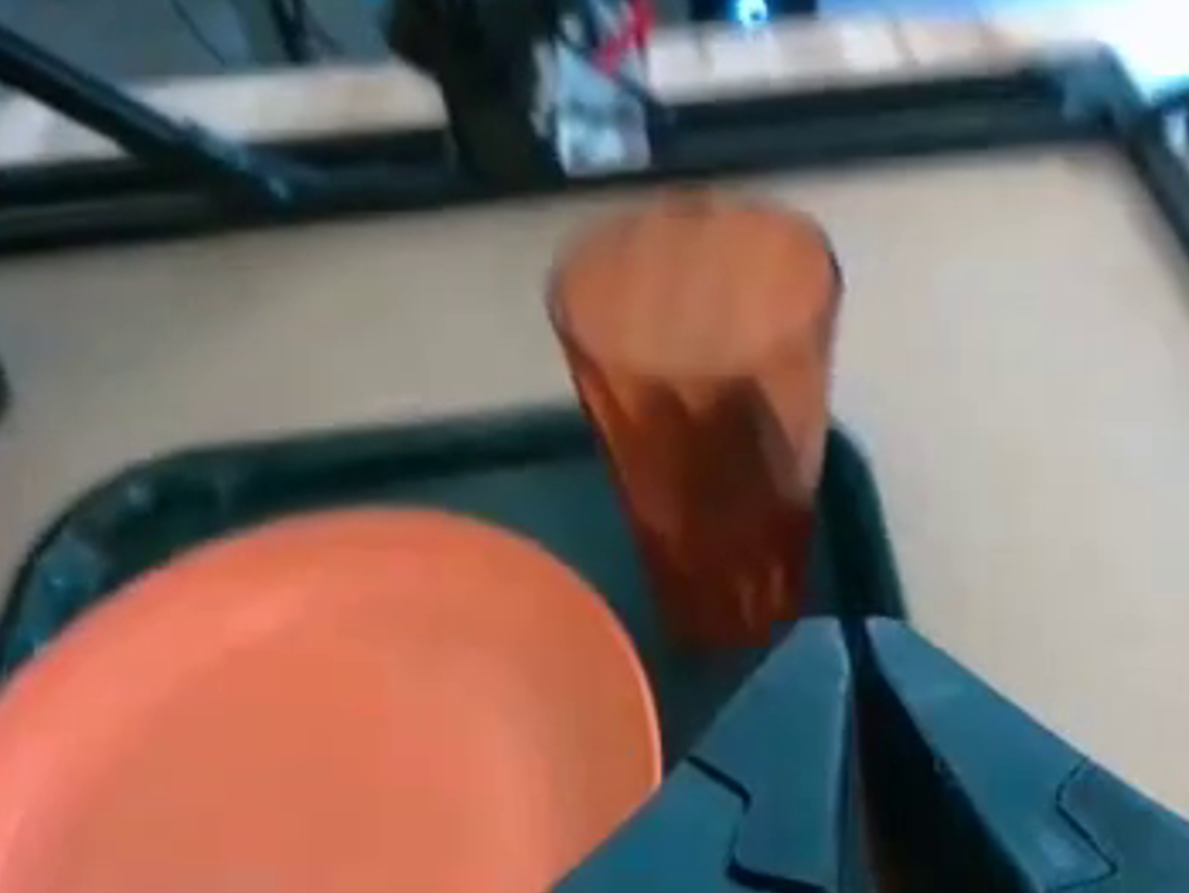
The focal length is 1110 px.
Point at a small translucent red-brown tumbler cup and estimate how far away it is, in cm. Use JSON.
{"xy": [696, 281], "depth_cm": 37.2}
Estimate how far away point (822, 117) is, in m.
0.702
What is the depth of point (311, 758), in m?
0.413
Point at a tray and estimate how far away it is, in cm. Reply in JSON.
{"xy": [509, 468], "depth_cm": 52.0}
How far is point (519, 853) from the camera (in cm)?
38.3
